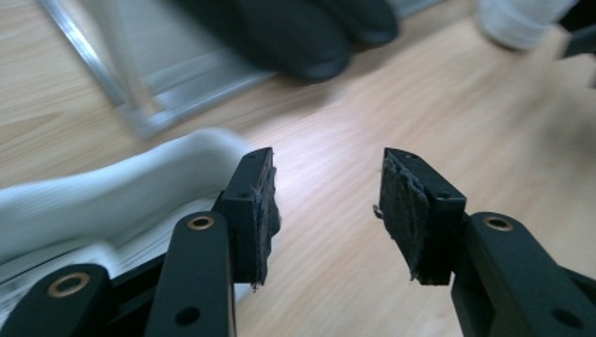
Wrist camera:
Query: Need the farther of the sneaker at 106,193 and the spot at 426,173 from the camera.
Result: Of the sneaker at 106,193 and the spot at 426,173, the more distant from the viewpoint is the sneaker at 106,193.
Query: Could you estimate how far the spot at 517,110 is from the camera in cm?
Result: Judging by eye, the spot at 517,110 is 36.8 cm from the camera.
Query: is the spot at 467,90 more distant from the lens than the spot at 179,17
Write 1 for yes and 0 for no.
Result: 1
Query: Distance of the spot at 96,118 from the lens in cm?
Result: The camera is separated from the spot at 96,118 by 21.4 cm.
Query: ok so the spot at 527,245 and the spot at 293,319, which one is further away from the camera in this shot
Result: Ranking the spot at 527,245 and the spot at 293,319 by depth, the farther comes out as the spot at 293,319.
